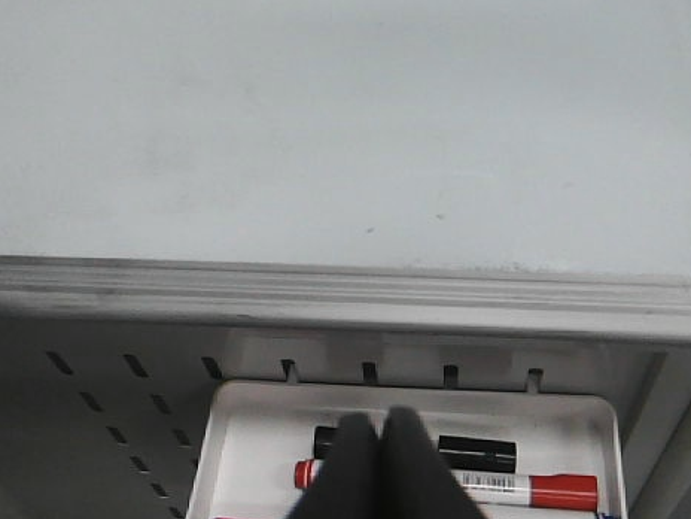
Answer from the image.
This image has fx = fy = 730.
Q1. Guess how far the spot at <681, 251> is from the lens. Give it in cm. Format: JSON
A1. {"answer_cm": 22}

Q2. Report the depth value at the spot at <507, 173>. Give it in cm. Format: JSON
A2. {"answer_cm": 23}

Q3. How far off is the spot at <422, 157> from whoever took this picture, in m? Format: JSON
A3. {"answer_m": 0.23}

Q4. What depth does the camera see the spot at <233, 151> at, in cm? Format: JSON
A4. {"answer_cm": 24}

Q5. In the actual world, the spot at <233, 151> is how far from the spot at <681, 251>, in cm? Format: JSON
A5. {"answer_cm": 14}

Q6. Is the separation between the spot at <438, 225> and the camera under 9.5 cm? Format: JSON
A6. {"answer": false}

